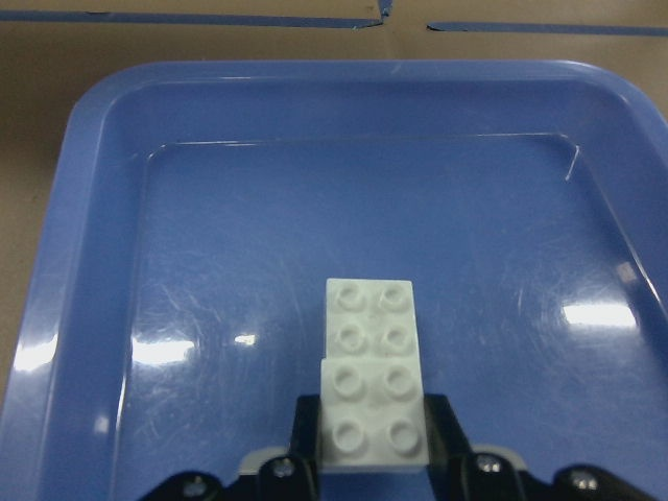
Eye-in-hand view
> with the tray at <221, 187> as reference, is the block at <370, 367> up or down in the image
down
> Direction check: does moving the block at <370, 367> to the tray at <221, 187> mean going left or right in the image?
left
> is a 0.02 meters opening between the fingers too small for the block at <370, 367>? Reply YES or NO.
YES
